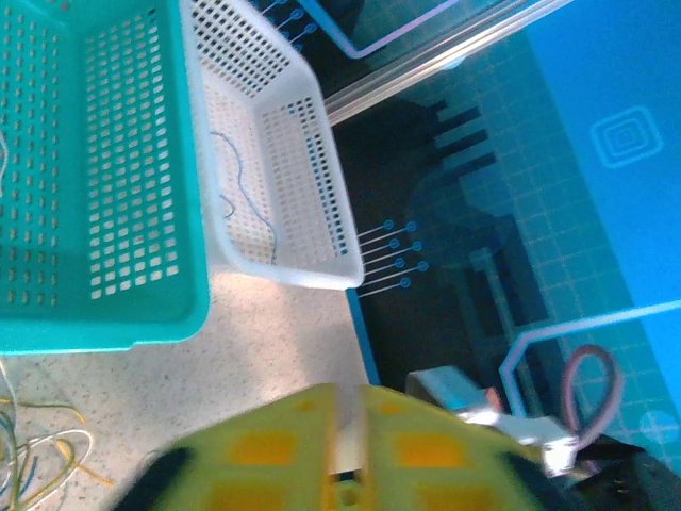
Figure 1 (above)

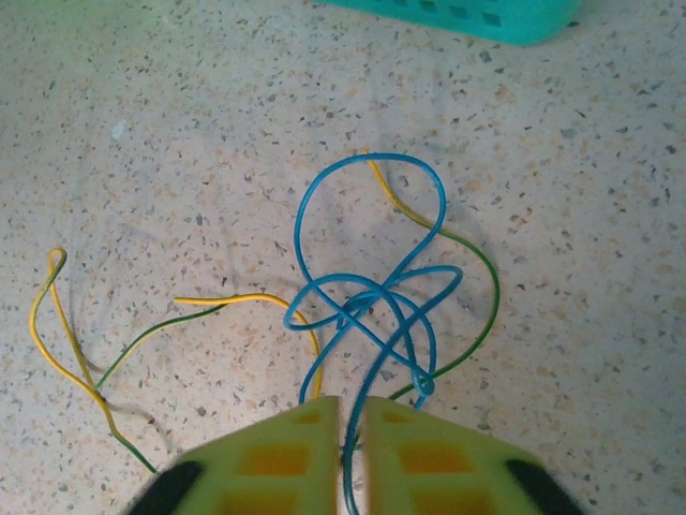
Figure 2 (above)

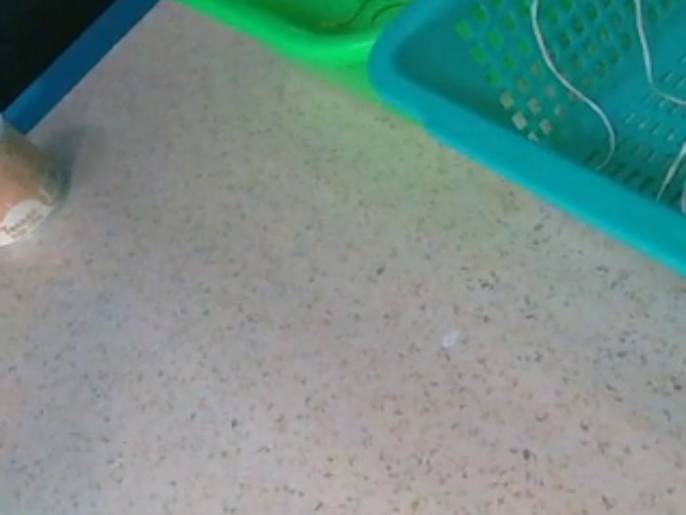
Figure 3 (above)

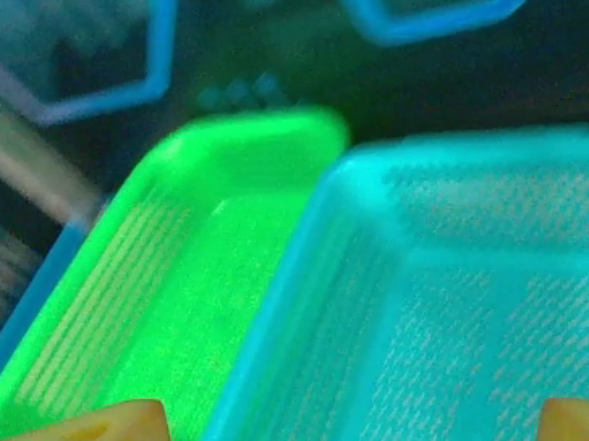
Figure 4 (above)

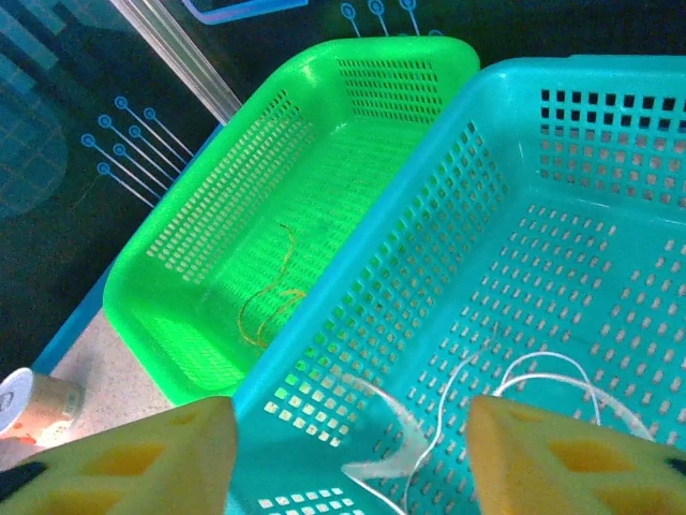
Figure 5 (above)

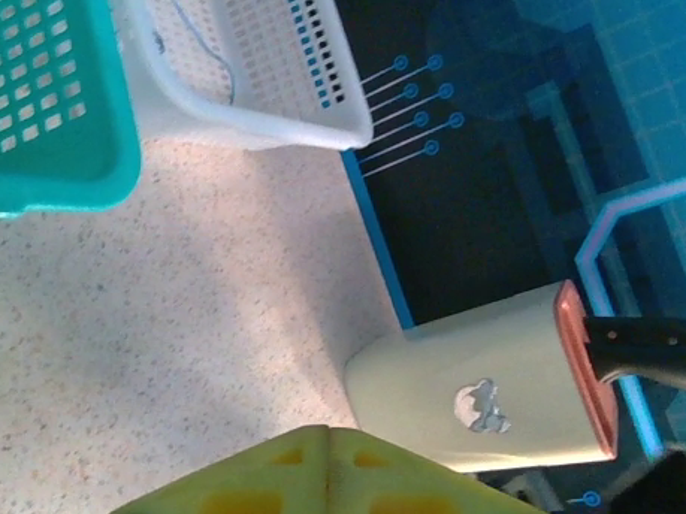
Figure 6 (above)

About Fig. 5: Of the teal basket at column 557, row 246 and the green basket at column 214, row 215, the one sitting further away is the green basket.
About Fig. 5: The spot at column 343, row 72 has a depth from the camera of 47.1 centimeters.
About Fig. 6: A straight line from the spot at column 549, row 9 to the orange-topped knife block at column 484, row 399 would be 42.4 centimeters long.
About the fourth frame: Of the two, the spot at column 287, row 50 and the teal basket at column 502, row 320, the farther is the spot at column 287, row 50.
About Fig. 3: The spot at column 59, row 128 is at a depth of 69.0 centimeters.
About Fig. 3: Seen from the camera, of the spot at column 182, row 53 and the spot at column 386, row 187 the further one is the spot at column 182, row 53.
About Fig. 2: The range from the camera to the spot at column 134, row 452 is 15.8 centimeters.
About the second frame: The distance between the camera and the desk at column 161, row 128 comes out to 19.0 centimeters.
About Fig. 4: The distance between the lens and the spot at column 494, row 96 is 52.0 centimeters.
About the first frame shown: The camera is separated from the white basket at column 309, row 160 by 59.2 centimeters.
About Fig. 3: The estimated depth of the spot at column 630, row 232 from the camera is 24.9 centimeters.
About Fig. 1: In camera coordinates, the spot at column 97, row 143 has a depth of 34.4 centimeters.
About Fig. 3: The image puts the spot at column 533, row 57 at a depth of 39.3 centimeters.
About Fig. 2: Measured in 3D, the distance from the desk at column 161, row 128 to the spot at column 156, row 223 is 4.6 centimeters.
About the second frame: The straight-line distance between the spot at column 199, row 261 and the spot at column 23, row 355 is 10.0 centimeters.
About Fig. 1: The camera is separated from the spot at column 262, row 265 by 35.7 centimeters.
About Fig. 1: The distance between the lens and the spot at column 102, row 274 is 31.0 centimeters.
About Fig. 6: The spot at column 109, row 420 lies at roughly 32.2 centimeters from the camera.
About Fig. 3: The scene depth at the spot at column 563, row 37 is 39.8 centimeters.
